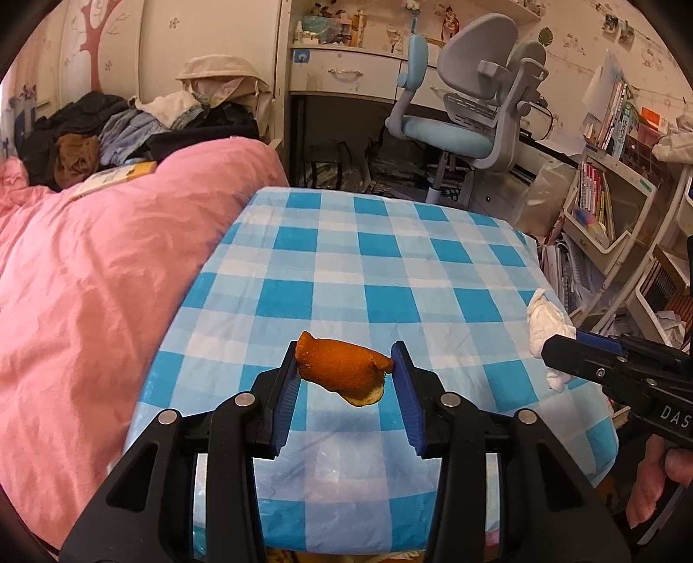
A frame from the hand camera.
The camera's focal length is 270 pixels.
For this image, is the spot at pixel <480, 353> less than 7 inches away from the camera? No.
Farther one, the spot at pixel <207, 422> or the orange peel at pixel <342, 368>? orange peel at pixel <342, 368>
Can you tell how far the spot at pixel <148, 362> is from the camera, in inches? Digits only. 7.3
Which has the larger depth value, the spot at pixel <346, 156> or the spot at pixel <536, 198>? spot at pixel <346, 156>
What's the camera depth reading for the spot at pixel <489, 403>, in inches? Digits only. 7.8
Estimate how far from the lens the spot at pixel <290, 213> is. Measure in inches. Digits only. 15.6
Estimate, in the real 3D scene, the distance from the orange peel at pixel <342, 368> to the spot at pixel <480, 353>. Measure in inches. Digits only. 7.8
